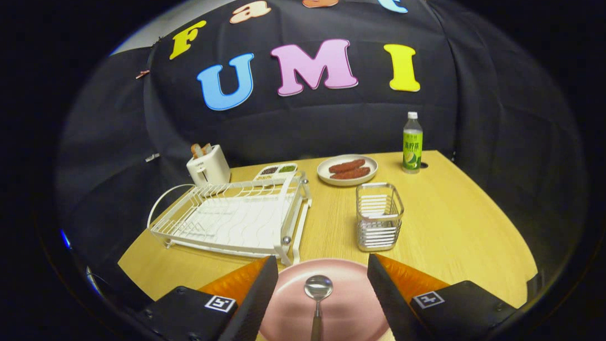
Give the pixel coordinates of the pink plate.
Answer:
(346, 318)

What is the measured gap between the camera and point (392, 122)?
0.717 m

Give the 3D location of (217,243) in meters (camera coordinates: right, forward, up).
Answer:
(-0.177, 0.309, -0.162)

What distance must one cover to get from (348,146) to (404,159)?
31.4 cm

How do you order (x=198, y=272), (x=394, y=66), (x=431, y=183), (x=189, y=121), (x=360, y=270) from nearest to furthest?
(x=360, y=270), (x=198, y=272), (x=431, y=183), (x=394, y=66), (x=189, y=121)

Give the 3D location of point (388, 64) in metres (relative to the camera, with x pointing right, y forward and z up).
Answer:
(0.351, 0.603, 0.553)

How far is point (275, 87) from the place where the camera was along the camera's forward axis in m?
0.706

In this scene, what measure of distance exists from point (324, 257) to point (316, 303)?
4.35 inches

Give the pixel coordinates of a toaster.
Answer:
(208,165)

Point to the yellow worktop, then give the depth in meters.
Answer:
(463, 235), 0.231 meters

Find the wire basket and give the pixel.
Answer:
(379, 217)

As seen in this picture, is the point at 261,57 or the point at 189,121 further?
the point at 189,121

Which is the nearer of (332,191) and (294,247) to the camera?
(294,247)

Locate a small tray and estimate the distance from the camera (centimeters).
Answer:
[276, 172], 68.0 centimeters

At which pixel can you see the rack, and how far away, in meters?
[235, 218], 0.466 meters

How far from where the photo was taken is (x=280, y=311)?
0.192 metres

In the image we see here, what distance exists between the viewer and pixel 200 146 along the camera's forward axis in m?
0.893

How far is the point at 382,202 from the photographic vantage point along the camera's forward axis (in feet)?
1.088

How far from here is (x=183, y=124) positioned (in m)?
0.834

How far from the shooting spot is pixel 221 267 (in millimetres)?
304

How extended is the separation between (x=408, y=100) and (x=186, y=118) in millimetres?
1116

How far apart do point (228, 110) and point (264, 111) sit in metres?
0.185

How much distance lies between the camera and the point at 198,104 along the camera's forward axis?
774mm
